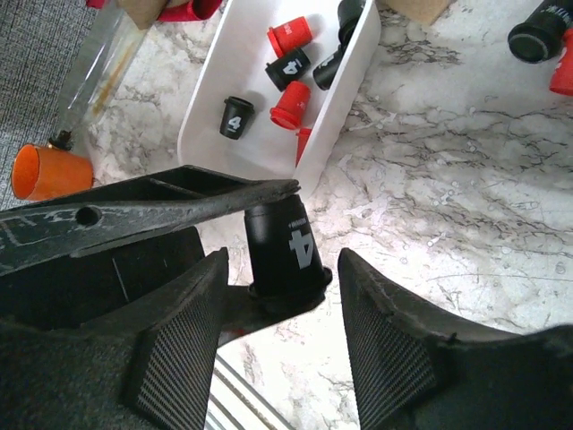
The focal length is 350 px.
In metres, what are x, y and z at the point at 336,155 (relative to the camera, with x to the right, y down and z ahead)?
(0.048, -0.063, 0.358)

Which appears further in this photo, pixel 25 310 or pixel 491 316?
pixel 491 316

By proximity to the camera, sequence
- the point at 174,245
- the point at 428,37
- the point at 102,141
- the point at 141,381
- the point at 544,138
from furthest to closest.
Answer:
the point at 102,141, the point at 428,37, the point at 544,138, the point at 174,245, the point at 141,381

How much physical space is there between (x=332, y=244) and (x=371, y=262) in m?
0.043

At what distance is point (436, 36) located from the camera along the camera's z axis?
0.317 metres

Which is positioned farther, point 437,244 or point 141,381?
point 437,244

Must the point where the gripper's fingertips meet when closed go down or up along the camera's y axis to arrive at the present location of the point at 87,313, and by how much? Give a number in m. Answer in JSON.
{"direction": "down", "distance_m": 0.024}

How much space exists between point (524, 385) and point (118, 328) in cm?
6.8

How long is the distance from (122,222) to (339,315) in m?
0.256

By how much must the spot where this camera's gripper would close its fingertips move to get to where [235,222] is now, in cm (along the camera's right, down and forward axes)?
(-5.8, -1.2, 26.7)

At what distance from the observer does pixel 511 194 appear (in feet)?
0.910

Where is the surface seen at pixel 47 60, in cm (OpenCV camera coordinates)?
(-40.3, -26.2, 58.2)

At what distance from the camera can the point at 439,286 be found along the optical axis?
299 millimetres

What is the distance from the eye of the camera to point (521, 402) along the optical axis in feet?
0.131

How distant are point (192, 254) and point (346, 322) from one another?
9.9 centimetres

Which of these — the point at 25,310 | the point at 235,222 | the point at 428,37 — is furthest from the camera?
the point at 235,222

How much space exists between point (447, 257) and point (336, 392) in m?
0.166

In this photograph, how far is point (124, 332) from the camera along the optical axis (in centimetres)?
6.5

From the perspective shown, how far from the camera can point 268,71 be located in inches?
14.53

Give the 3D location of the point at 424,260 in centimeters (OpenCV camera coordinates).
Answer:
(11.9, 3.8, 30.6)

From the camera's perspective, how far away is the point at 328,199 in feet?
1.177

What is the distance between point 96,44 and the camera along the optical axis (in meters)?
0.571

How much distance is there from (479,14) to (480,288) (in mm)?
234

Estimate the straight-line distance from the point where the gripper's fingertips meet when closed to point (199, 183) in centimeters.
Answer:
6.0

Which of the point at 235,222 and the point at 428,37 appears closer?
the point at 428,37

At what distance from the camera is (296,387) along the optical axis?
359 mm

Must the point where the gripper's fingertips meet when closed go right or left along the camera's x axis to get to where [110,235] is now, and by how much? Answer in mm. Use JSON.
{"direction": "left", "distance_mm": 62}
